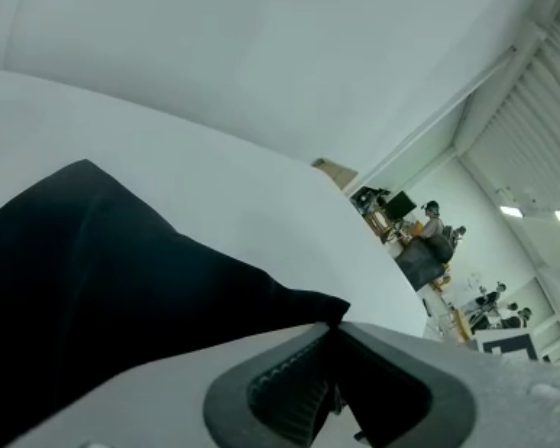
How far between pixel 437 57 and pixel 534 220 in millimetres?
3904

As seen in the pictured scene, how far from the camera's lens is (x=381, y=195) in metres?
3.303

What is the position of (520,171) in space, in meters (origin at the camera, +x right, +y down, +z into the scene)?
(3.458, -0.782, 1.946)

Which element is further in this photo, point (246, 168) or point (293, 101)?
point (293, 101)

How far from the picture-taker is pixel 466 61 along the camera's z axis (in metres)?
0.791

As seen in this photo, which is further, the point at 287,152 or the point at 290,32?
the point at 287,152

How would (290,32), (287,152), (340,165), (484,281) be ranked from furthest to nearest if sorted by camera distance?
(484,281) → (340,165) → (287,152) → (290,32)

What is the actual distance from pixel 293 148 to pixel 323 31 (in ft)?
1.478

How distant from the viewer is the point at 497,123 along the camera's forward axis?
1.855 metres

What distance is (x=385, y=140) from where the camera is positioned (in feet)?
4.093

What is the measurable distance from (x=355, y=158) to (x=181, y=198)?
1.168m

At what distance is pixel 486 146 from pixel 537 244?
228.7 centimetres

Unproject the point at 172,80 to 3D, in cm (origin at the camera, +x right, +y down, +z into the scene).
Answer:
(-23.4, -28.8, 39.9)

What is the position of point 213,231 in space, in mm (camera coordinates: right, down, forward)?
(-86, 10, 289)

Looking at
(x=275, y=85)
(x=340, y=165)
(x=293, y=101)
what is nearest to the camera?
(x=275, y=85)

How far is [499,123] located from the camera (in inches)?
70.75

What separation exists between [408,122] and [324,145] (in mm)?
731

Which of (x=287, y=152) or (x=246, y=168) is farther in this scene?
(x=287, y=152)

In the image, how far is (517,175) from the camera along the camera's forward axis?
6.785ft

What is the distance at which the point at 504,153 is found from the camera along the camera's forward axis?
2.098 metres

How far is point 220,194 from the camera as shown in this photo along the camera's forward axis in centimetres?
34.1

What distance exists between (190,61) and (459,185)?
4.716 metres

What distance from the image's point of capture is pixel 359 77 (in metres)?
0.644
